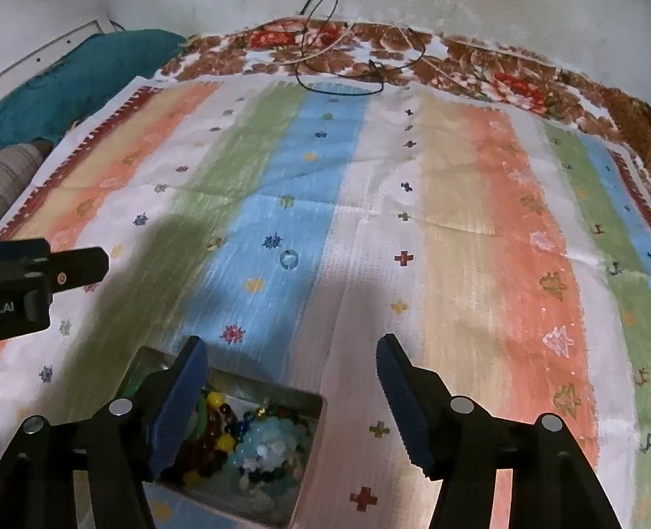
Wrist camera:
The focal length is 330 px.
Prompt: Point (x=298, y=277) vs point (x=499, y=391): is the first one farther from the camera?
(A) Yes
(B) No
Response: (A) Yes

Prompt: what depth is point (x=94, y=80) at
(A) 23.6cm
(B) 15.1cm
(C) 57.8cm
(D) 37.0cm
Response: (C) 57.8cm

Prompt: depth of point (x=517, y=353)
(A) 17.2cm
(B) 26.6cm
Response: (B) 26.6cm

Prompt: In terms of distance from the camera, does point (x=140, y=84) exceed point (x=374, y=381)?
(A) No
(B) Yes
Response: (B) Yes

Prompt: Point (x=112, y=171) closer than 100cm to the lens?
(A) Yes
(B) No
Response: (A) Yes

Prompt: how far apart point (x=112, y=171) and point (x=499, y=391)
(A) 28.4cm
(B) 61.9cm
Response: (B) 61.9cm

